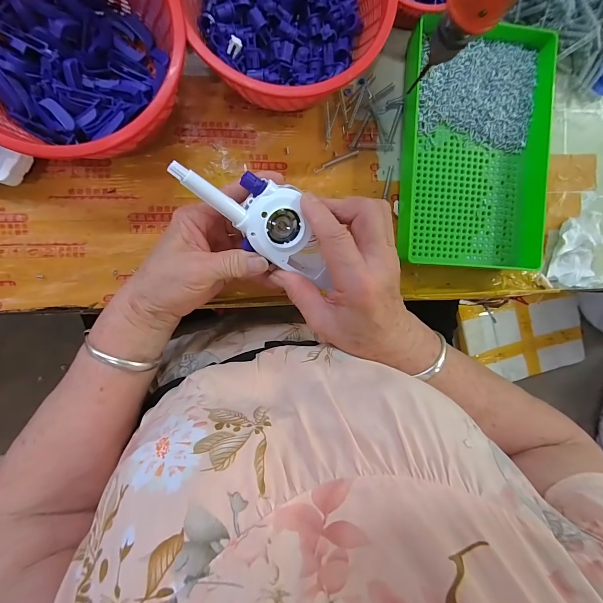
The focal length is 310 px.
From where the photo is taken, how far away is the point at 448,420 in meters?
0.21

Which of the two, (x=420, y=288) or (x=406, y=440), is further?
(x=420, y=288)

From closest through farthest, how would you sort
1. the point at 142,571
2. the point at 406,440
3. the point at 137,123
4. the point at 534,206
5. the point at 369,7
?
the point at 142,571 → the point at 406,440 → the point at 137,123 → the point at 369,7 → the point at 534,206

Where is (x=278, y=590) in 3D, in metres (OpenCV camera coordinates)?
(-0.010, 0.129, 0.143)

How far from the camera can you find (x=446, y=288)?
0.35 meters

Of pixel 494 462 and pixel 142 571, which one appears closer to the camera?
pixel 142 571

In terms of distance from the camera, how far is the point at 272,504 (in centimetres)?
16.8

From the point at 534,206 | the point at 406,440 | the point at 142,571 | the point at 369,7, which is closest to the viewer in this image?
the point at 142,571

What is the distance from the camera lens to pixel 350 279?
0.22 metres

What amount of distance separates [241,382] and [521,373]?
3.942 feet

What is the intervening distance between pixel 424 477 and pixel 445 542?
0.03 m

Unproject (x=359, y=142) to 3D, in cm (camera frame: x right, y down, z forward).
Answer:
(6.2, -17.1, 33.2)

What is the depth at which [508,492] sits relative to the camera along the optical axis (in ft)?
0.58

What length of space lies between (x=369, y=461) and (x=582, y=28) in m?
0.45

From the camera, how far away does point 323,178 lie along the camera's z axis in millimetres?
328

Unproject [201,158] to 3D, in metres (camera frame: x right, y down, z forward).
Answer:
(-0.100, -0.144, 0.309)

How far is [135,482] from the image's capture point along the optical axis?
7.06 inches

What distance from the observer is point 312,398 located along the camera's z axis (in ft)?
0.74

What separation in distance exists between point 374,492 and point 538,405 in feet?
0.69

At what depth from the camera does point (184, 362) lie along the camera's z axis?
1.046 ft

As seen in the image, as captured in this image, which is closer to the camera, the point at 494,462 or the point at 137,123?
the point at 494,462

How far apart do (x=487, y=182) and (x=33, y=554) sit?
1.633 ft

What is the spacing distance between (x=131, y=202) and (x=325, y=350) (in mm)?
237
